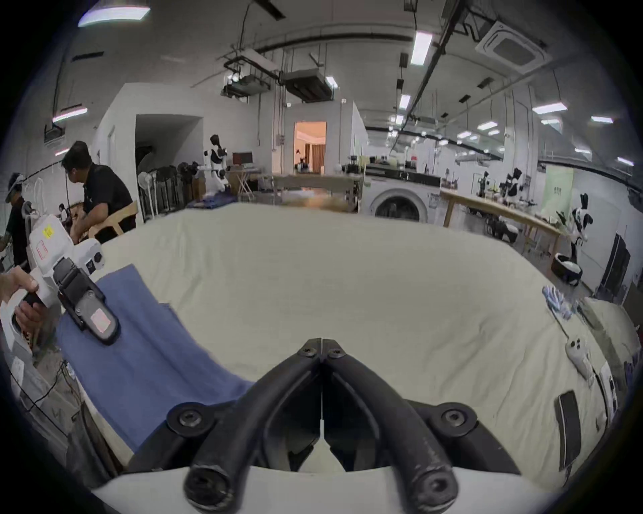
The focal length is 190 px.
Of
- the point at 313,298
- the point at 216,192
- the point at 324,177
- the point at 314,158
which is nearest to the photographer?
the point at 313,298

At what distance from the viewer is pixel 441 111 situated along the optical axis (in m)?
5.309

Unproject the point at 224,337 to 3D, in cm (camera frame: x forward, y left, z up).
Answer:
(24.4, 14.5, -11.9)

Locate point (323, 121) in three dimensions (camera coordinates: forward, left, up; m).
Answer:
(5.175, -0.048, 4.383)

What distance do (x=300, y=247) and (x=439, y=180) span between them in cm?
120.7

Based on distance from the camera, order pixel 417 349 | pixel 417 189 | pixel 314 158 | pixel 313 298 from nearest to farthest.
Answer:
1. pixel 417 349
2. pixel 313 298
3. pixel 417 189
4. pixel 314 158

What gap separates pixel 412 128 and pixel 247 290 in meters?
8.835

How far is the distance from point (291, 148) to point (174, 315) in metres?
6.770

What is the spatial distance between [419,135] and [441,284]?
856.3 cm

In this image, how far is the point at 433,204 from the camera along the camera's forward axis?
1.214 metres

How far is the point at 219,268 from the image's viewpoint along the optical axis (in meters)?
0.410

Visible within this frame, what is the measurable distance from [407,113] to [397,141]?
4.355ft

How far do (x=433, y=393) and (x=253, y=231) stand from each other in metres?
0.676

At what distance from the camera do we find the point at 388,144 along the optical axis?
22.337 ft

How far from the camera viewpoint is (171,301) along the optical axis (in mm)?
290

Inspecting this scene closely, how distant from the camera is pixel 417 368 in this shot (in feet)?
0.686

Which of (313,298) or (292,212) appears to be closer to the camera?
(313,298)

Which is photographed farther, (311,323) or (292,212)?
(292,212)

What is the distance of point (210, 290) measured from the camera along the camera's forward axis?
338 millimetres

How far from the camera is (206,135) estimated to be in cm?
363.8

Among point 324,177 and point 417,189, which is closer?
point 417,189

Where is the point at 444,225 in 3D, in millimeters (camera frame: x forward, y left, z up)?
(1302, -980, 250)

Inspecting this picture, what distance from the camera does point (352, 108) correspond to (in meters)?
4.762
